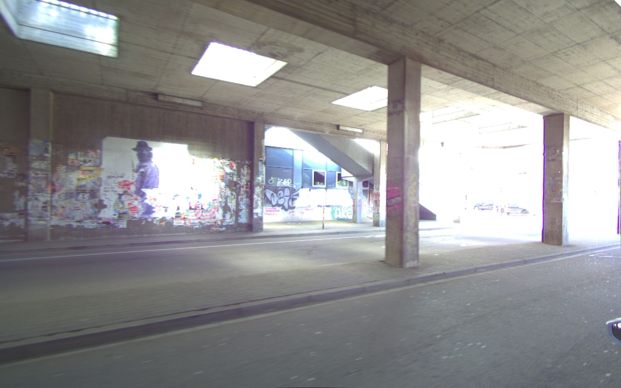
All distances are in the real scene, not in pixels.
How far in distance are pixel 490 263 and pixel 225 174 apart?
9740mm

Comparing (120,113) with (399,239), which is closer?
(399,239)

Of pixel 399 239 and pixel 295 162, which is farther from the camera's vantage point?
pixel 295 162

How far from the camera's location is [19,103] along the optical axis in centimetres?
959

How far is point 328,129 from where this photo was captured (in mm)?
15301

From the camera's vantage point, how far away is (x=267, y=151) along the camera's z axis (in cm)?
1757

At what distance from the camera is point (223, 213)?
12.9m

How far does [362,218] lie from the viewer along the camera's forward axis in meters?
20.2

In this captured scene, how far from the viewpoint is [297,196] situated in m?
18.6

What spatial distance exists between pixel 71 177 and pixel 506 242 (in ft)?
45.9

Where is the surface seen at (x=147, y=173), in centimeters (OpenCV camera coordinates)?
(-591, -79, 1140)

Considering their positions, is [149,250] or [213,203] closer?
[149,250]

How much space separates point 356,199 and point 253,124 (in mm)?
8132

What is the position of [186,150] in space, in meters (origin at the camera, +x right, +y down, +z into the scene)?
(-4.79, -1.68, 12.11)

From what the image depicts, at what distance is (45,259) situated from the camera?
735 cm

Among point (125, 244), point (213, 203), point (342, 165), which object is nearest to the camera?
point (125, 244)

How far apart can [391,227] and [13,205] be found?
10983 mm

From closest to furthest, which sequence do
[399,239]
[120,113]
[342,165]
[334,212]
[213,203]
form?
[399,239], [120,113], [213,203], [342,165], [334,212]

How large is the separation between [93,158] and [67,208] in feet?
5.62

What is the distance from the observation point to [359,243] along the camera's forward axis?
1023 centimetres

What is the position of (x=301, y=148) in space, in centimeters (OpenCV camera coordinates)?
(-68, -271, 1862)

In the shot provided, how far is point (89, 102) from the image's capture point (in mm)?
10495

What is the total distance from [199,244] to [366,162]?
34.0 feet
